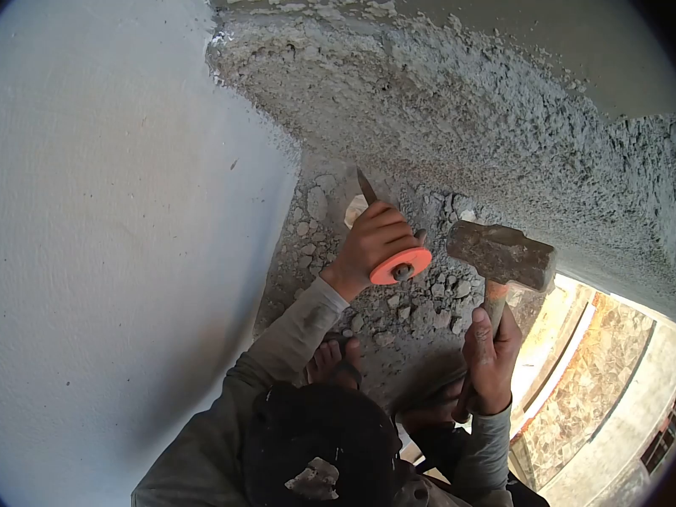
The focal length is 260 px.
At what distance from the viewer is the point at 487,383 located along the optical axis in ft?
0.780

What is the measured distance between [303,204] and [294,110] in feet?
0.757

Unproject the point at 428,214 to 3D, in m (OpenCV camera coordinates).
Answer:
(0.159, -0.067, 0.432)

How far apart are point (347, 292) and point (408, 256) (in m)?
0.105

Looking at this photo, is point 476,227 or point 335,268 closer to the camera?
point 476,227

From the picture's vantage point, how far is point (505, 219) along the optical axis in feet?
1.422

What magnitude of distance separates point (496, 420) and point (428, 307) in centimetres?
25.4

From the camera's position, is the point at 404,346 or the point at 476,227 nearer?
the point at 476,227

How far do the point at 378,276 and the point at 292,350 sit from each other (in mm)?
155

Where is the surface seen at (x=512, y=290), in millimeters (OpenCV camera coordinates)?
(2628, 531, 3235)

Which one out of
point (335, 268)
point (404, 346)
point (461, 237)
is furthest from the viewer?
point (404, 346)

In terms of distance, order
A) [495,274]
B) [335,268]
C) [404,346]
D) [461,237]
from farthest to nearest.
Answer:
[404,346] > [335,268] > [461,237] > [495,274]

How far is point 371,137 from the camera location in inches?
9.78

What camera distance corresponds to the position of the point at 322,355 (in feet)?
1.520

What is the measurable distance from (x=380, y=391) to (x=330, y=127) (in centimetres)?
51.7

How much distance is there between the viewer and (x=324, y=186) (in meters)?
0.431

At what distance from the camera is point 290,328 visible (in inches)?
13.60

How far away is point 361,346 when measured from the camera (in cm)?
49.6

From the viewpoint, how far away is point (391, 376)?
0.506 metres

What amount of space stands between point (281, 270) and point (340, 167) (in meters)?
0.209

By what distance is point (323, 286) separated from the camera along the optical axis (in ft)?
1.135

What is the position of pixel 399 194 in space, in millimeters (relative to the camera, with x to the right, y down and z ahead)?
(108, -103, 443)

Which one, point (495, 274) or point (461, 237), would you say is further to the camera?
point (461, 237)
